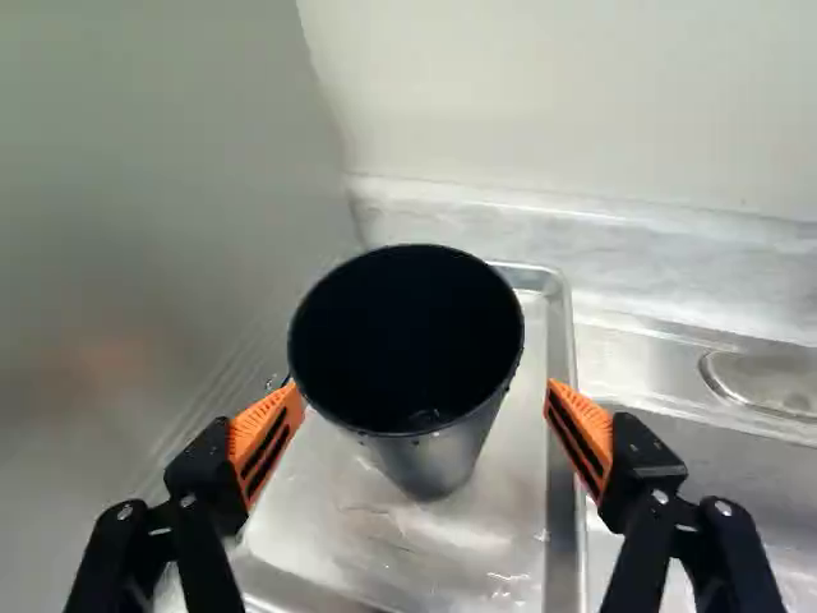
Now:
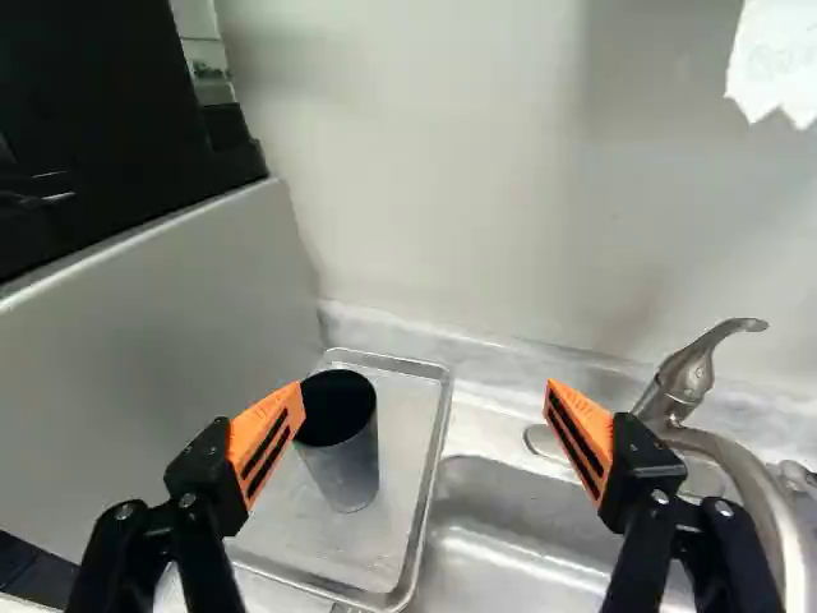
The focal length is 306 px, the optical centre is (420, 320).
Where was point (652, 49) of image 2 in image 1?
out of view
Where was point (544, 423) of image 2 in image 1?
[729, 350]
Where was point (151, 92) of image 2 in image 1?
out of view
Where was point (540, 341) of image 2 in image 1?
[737, 211]
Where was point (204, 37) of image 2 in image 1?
out of view
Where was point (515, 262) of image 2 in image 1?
[739, 30]
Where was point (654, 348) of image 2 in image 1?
out of view
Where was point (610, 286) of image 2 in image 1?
out of view
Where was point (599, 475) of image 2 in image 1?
on the gripper
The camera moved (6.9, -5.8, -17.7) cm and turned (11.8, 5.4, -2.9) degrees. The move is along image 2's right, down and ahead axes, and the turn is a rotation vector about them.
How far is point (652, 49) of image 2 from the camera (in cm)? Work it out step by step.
Same point in image 1: out of view, so can't triangulate
Depth ≈ 25.9 cm
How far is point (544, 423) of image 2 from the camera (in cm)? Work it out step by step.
Same point in image 1: (729, 350)
Lens distortion: small
Corrected for the turn = (729, 350) rotated by (-11.8, -5.4, 2.9) degrees = (684, 425)
Disparity in x = 684 − 544 = 140 px
Pixels from centre = 684 − 420 = 264 px
Depth = (focal length × move right − pixels from centre × move ahead) / disparity = (306 × 6.9 − 264 × (-17.7)) / 140 = (2111.4 − (-4672.8)) / 140 = 6784.2 / 140 = 48.5 cm
